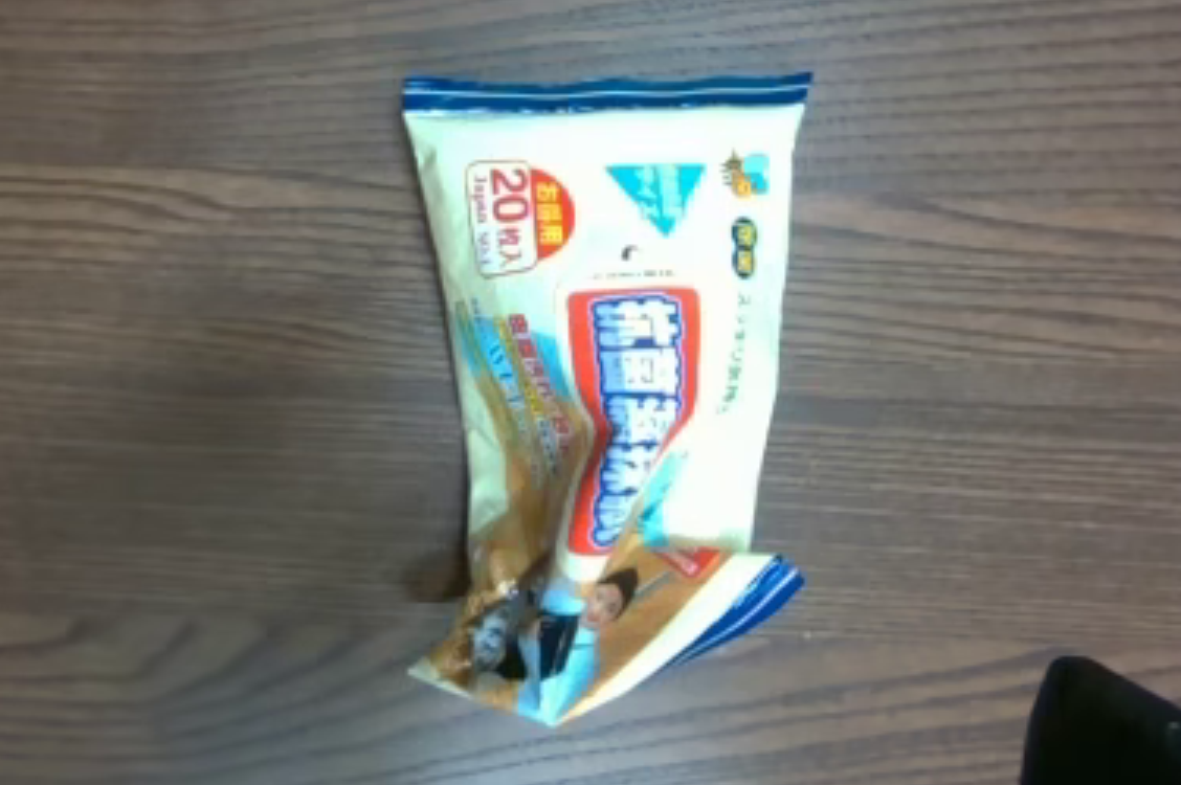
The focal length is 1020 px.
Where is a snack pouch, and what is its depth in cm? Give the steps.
Pixel: (604, 183)
Edge pixels: (606, 84), (611, 700)
Apparent size = √((611 − 606)² + (700 − 84)²) = 616 px
Actual size ≈ 20.0 cm
Depth = focal length × actual size / apparent size = 1020 × 20.0 / 616 = 33.1 cm
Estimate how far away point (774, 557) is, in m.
0.338
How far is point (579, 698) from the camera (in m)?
0.321
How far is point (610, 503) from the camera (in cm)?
31.7
